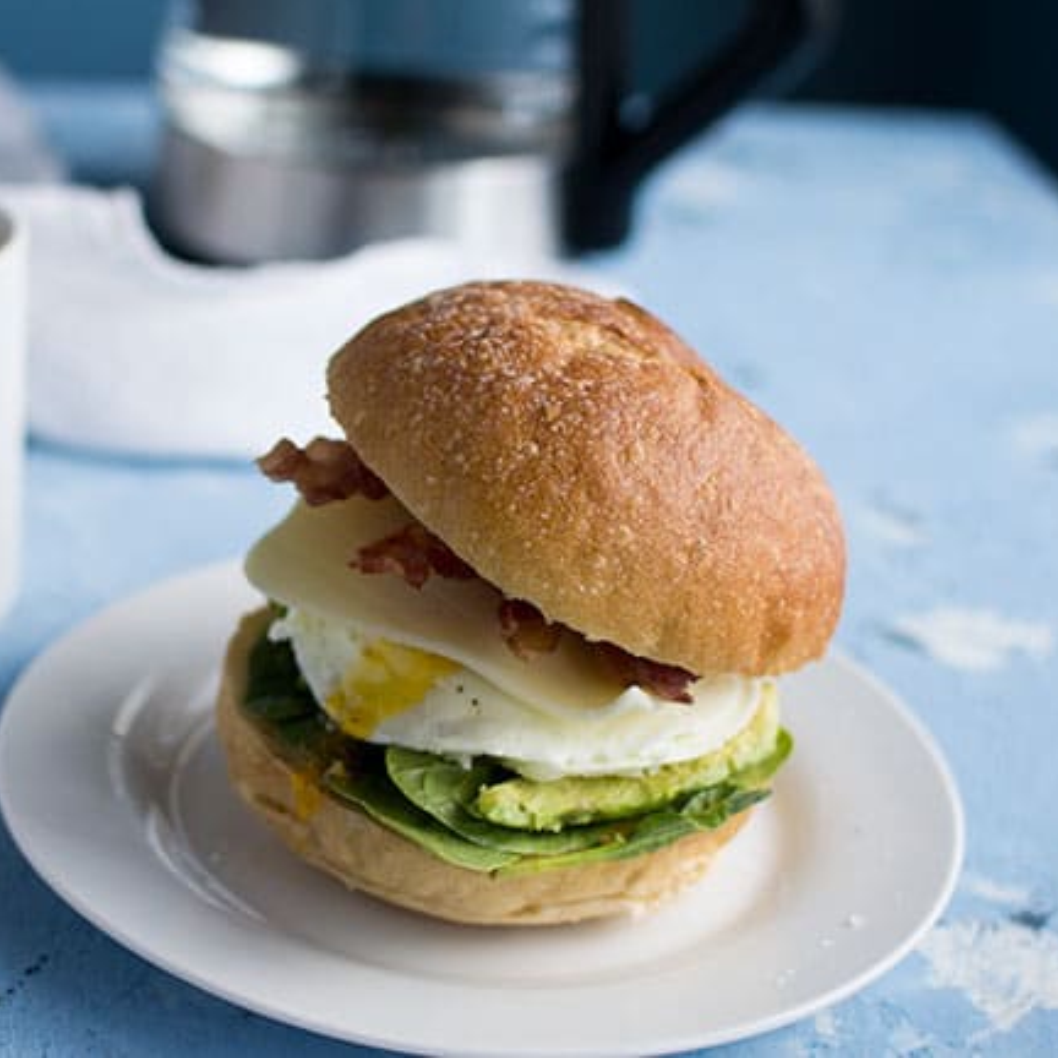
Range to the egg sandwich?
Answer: 61.4 cm
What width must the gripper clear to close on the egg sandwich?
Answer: 11.4 cm
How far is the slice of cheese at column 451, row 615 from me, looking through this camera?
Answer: 62.2 cm
